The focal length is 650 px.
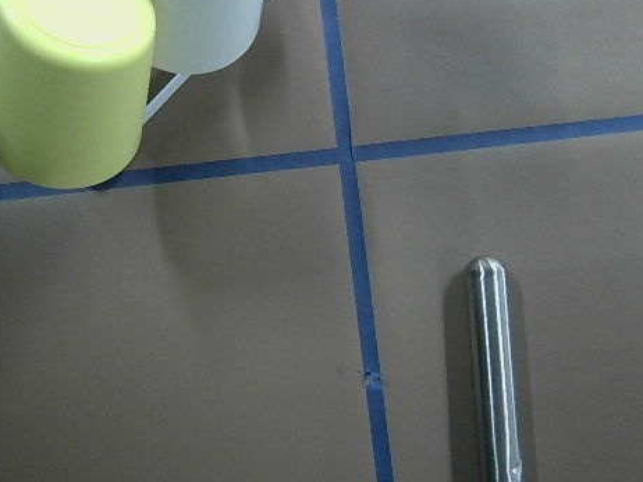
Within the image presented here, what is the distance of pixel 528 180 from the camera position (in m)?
0.393

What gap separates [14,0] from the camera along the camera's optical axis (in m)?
0.221

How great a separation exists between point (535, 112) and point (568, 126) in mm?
22

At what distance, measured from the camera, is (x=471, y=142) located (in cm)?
39.3

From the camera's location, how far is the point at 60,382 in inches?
14.77

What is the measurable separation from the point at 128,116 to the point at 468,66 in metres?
0.218

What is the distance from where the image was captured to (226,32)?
0.280 m

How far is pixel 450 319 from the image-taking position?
1.271 feet

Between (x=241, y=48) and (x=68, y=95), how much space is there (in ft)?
0.294

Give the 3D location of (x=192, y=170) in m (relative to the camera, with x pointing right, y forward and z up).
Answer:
(-0.077, 0.384, 0.042)

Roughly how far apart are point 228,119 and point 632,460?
1.034 ft

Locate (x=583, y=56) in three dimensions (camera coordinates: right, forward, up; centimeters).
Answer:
(16.1, 39.8, 11.3)

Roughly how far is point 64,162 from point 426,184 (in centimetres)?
20.8

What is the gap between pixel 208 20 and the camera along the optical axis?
0.882 ft

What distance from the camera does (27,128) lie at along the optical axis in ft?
0.840

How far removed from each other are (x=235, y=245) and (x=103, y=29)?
0.564 ft

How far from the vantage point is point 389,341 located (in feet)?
1.264

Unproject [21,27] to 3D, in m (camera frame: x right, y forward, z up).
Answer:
(-0.104, 0.221, 0.074)
